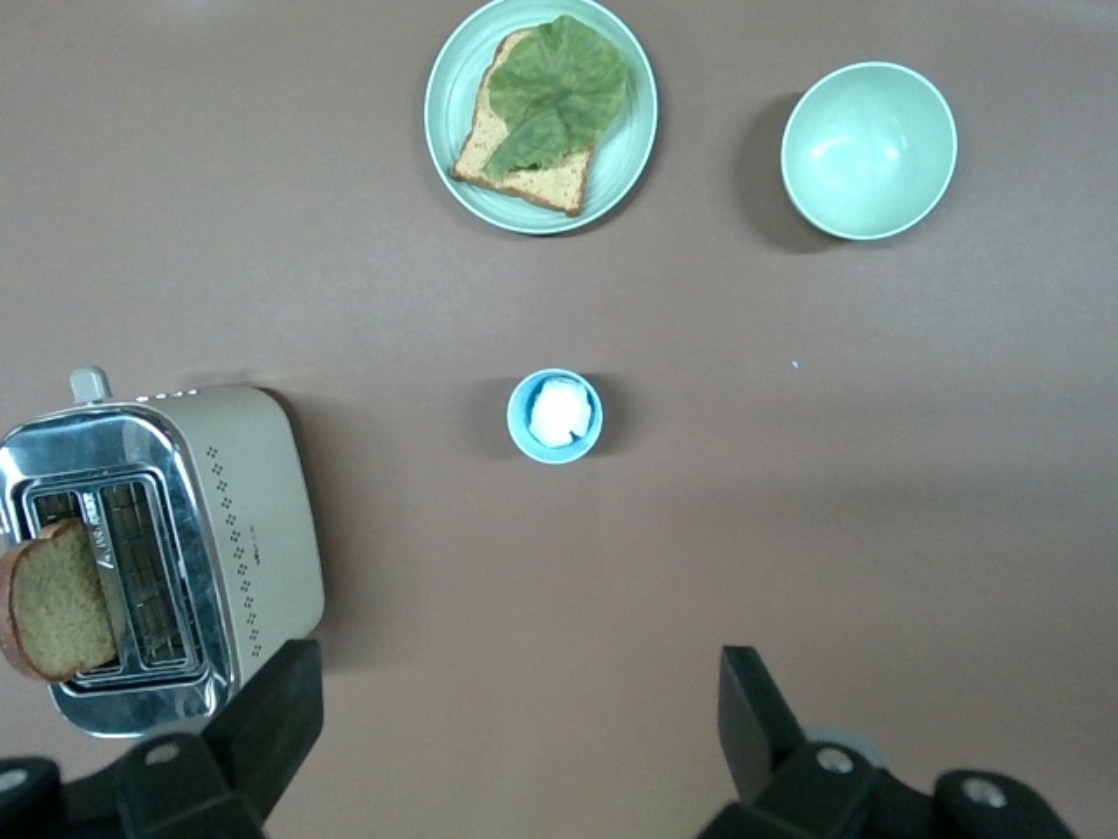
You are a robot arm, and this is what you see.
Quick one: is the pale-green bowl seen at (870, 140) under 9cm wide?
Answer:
No.
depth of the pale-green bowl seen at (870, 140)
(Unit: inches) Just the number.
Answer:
22.3
